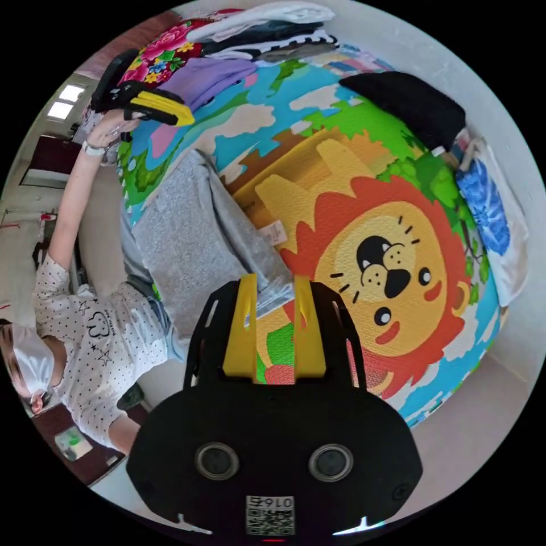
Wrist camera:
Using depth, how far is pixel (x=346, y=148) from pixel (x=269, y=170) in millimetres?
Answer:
173 millimeters
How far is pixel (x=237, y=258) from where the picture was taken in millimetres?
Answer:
281 millimeters
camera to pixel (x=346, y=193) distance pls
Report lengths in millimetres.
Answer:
263 millimeters
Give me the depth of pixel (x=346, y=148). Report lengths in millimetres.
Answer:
251 millimeters
